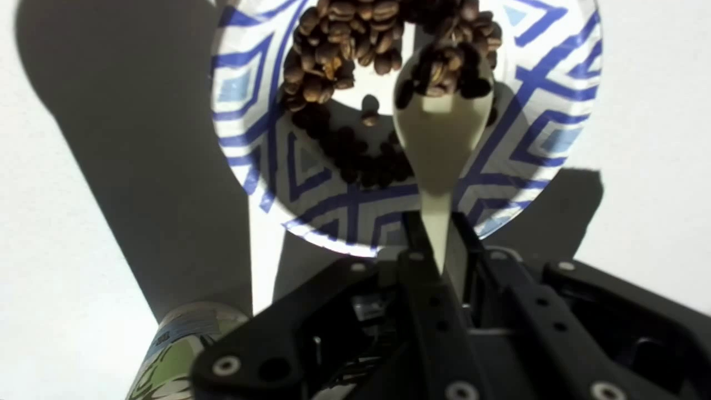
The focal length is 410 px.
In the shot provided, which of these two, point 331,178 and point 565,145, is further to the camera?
point 331,178

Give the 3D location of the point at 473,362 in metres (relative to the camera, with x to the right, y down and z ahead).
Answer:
(0.021, 0.030, 0.076)

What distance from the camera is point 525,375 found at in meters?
0.08

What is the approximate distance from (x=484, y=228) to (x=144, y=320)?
22.4 cm

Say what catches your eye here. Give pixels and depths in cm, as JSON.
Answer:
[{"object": "white-and-green patterned cup", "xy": [178, 356], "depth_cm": 22.2}, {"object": "pale cream spoon", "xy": [439, 134], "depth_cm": 15.3}]

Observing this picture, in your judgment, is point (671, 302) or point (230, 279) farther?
point (230, 279)

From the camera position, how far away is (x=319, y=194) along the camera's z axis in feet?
0.62

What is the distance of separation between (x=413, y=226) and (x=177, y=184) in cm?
12.5

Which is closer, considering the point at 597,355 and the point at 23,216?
the point at 597,355

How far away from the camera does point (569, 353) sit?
0.259 ft

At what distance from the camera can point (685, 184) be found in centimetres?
24.0

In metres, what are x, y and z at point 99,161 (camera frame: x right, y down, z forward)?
(-0.123, -0.019, 0.194)

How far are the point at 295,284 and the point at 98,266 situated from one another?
11.3 centimetres

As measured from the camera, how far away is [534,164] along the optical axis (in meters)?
0.17

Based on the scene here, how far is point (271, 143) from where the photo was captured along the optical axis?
0.17m

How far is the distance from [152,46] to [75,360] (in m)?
0.24

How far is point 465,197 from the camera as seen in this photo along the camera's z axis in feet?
0.62

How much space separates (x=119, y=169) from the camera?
0.647ft
